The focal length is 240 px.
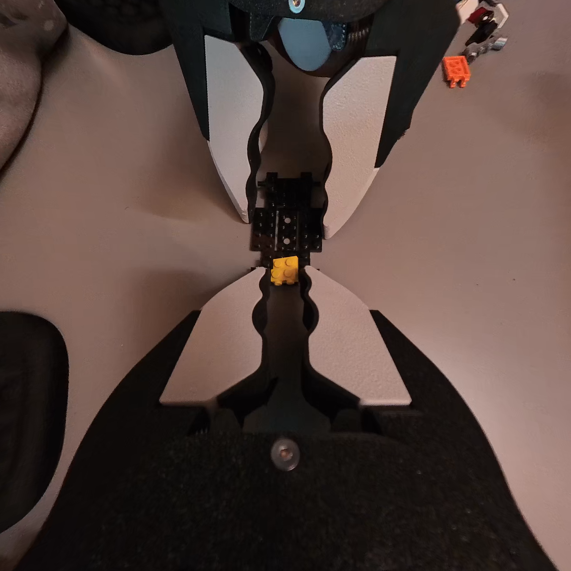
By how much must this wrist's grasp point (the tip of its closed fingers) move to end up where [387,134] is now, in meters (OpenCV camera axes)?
(0.044, -0.058, -0.039)

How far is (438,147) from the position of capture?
0.18m

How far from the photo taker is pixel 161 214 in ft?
0.59

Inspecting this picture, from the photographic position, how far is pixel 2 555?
0.13 meters

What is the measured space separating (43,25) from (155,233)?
204 mm

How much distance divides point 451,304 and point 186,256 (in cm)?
17.9

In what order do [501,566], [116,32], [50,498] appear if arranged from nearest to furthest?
[501,566], [50,498], [116,32]

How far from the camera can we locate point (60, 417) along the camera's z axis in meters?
0.14

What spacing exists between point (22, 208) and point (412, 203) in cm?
29.6

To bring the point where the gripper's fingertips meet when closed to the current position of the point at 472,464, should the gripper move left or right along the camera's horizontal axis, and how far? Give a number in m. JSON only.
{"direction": "right", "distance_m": 0.040}

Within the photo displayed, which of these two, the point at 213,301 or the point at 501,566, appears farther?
the point at 213,301

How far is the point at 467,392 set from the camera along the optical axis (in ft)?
0.45

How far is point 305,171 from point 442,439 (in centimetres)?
17.7

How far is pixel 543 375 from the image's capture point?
0.14 meters

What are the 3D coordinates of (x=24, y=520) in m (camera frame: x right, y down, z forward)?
(-0.146, 0.131, 0.134)

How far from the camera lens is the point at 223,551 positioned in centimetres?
3.8

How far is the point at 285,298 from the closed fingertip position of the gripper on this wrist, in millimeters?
22

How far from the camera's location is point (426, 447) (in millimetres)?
54

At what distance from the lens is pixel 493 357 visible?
0.14 meters

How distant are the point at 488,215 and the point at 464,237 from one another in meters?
0.02

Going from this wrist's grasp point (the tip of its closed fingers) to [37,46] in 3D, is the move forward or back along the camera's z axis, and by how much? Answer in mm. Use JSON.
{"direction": "forward", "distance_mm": 63}

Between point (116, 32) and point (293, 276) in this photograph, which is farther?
point (116, 32)

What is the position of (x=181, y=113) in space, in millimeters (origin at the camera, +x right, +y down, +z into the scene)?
(-88, -146, 203)

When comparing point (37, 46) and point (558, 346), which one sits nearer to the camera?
point (558, 346)

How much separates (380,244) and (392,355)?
0.11m

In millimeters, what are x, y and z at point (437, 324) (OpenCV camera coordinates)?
(94, 24, 149)

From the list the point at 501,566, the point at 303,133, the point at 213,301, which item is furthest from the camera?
the point at 303,133
